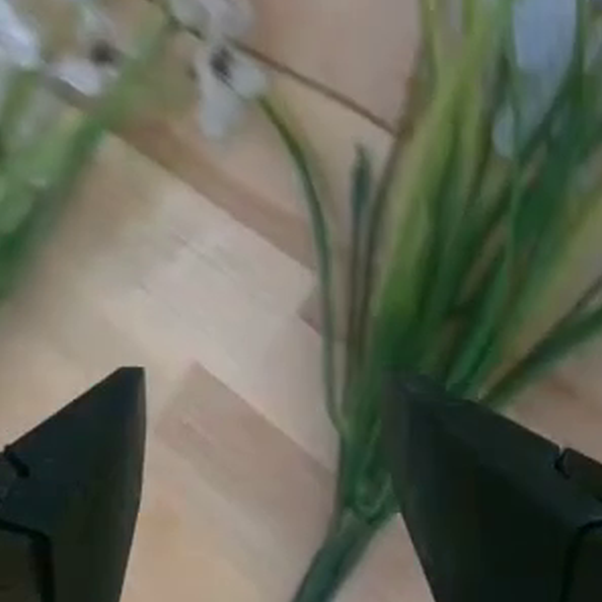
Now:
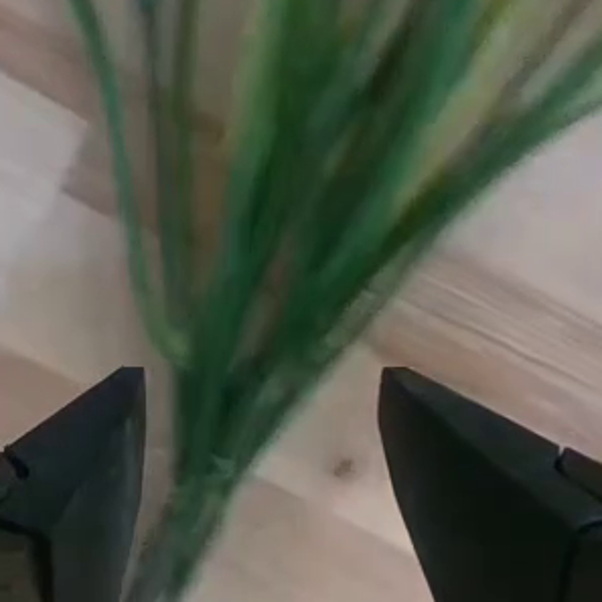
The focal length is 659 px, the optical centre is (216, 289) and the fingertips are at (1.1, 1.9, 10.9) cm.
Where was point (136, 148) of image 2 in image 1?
[343, 291]
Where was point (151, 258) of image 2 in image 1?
[337, 360]
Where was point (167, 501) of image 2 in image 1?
[324, 542]
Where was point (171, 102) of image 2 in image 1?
[364, 262]
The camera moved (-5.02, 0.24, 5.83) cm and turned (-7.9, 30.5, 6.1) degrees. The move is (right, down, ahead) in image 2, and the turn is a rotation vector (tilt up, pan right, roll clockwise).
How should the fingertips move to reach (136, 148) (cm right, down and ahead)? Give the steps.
In image 1: (343, 291)
Lens distortion: small
With the camera's turn undone = (343, 291) rotated by (7.9, -30.5, -6.1) degrees = (-25, 201)
Disparity in x = -25 - 136 = -161 px
Pixels from centre = -25 - 216 = -241 px
Depth = (focal length · move right - pixels from centre · move ahead) / disparity = (659 · (-5.02) - (-241) · 5.83) / (-161) = (-3308.18 - (-1405.03)) / (-161) = -1903.15 / (-161) = 11.8 cm
Right of the camera = (x - centre x) · depth / focal length = (136 - 216) · 11.8 / 659 = -1.4 cm
Down from the camera = (y - centre y) · depth / focal length = (148 - 289) · 11.8 / 659 = -2.5 cm
From the fingertips = (right, down, depth) - fingertips = (-1.4, -2.5, 11.8) - (1.1, 1.9, 10.9) = (-2.5, -4.4, 0.9) cm
Is that point where the fingertips would close? no
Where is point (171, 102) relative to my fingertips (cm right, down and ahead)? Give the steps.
In image 1: (364, 262)
Lens distortion: small
With the camera's turn undone = (364, 262) rotated by (7.9, -30.5, -6.1) degrees = (-6, 169)
Disparity in x = -6 - 171 = -177 px
Pixels from centre = -6 - 216 = -222 px
Depth = (focal length · move right - pixels from centre · move ahead) / disparity = (659 · (-5.02) - (-222) · 5.83) / (-177) = (-3308.18 - (-1294.26)) / (-177) = -2013.92 / (-177) = 11.4 cm
Right of the camera = (x - centre x) · depth / focal length = (171 - 216) · 11.4 / 659 = -0.8 cm
Down from the camera = (y - centre y) · depth / focal length = (102 - 289) · 11.4 / 659 = -3.2 cm
From the fingertips = (right, down, depth) - fingertips = (-0.8, -3.2, 11.4) - (1.1, 1.9, 10.9) = (-1.9, -5.1, 0.5) cm
Is that point where the fingertips would close? no
